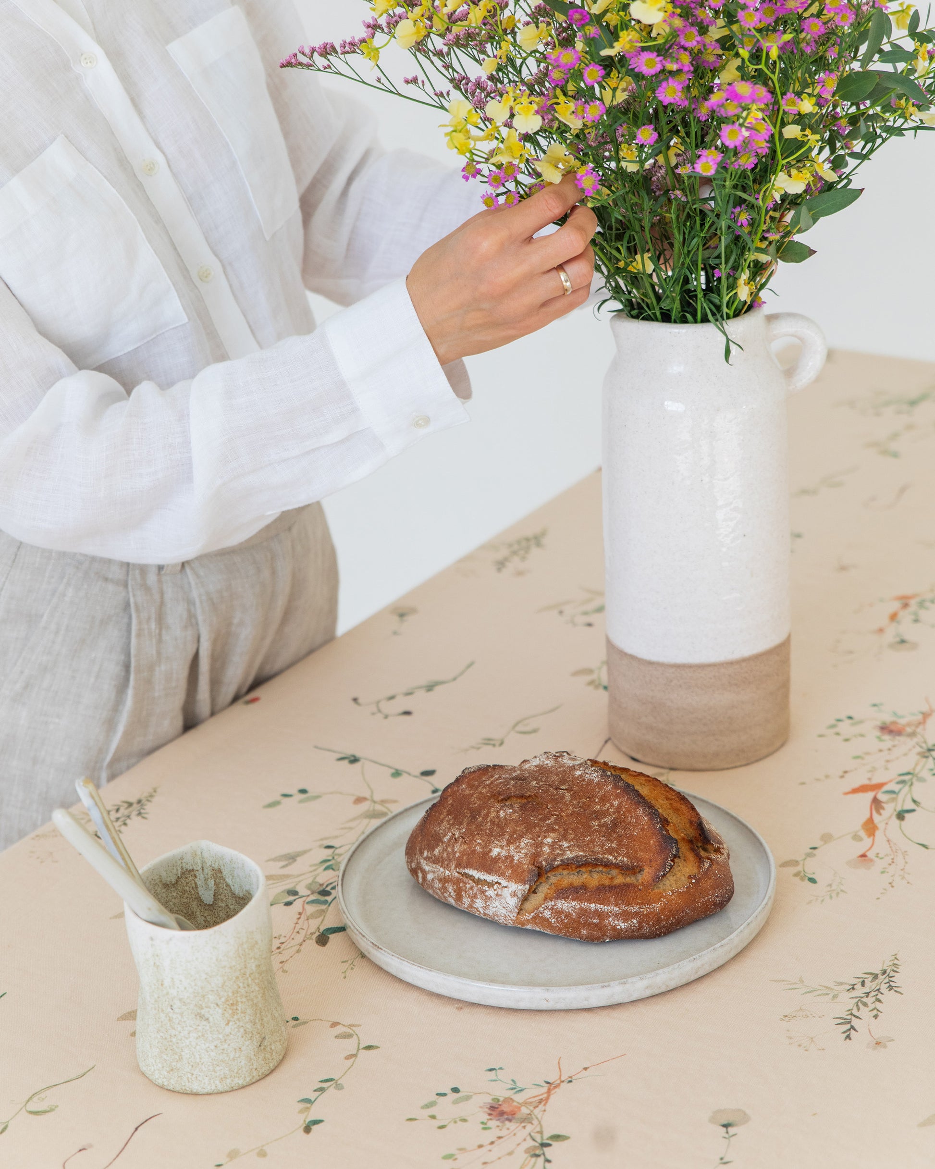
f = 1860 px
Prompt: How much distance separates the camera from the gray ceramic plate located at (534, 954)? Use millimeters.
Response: 1088 millimeters.

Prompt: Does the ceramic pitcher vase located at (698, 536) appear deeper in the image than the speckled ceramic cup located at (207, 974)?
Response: Yes.

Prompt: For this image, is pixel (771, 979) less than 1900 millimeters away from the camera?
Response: Yes.

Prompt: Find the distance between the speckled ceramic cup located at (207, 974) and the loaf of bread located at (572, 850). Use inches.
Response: 9.0 inches.

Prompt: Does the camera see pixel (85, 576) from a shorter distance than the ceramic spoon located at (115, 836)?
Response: No.

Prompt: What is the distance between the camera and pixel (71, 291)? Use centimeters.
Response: 136.7 centimeters.

